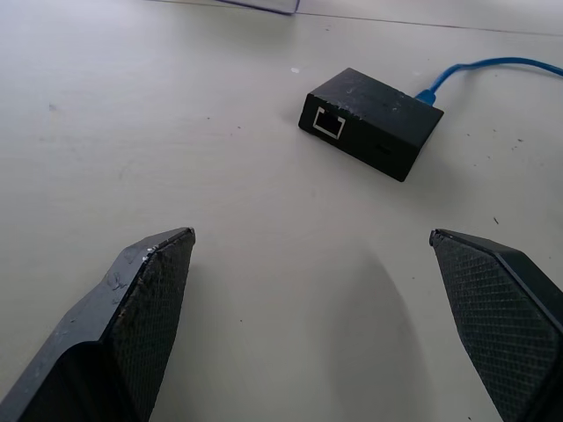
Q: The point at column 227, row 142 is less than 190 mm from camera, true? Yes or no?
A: yes
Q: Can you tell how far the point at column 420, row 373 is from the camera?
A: 94 mm
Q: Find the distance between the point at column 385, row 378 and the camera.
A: 92 mm
